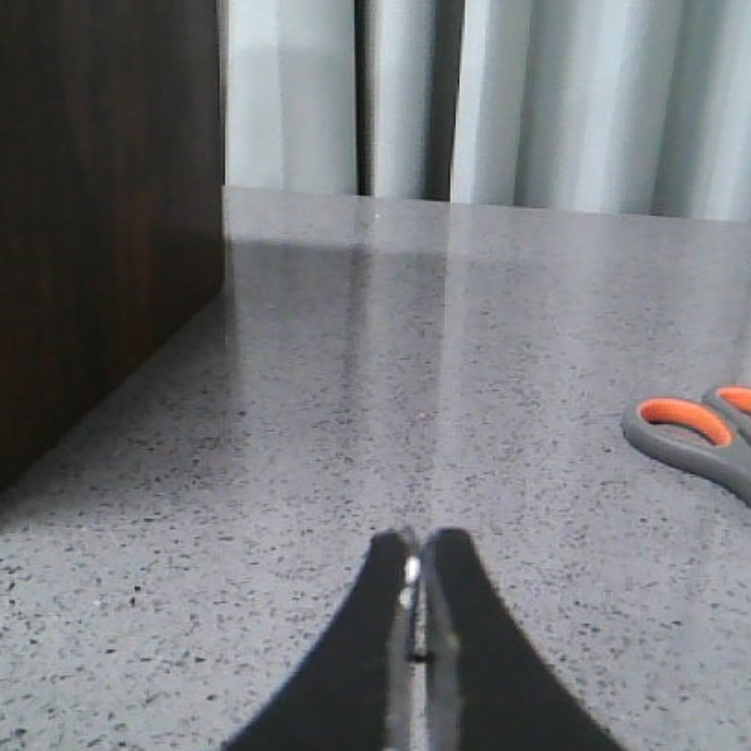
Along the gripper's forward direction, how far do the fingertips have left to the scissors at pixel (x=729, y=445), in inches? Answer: Roughly 8.3 inches.
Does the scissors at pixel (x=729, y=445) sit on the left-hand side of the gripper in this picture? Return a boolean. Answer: false
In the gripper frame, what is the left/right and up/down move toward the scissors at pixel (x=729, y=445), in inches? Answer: 4.6 inches right / 3.3 inches down.
